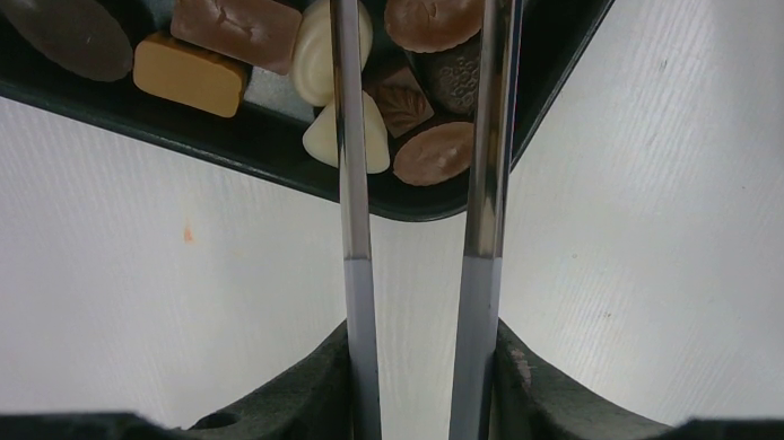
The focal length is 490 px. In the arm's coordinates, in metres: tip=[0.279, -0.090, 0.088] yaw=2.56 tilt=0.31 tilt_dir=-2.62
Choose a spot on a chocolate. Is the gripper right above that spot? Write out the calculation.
Chocolate: at (231, 20)
Where the gripper would land: (423, 319)
Offset right in the picture: about -0.051 m
Offset up in the picture: about 0.077 m
Picture right, in the arm's axes = (cos(yaw), sin(yaw)) = (cos(2.56), sin(2.56)) = (-0.836, 0.549)
Picture up, in the arm's axes = (-sin(yaw), cos(yaw)) = (-0.549, -0.836)
Move = offset right * picture right + offset up * picture up = -0.051 * (-0.836, 0.549) + 0.077 * (-0.549, -0.836) = (0.000, -0.092) m
New position = tip + move = (0.279, -0.090) + (0.000, -0.092) = (0.279, -0.182) m
Length of the move = sqrt(0.000^2 + (-0.092)^2) = 0.092 m
Lined up (within 0.02 m)? 0.092 >= 0.02, so no
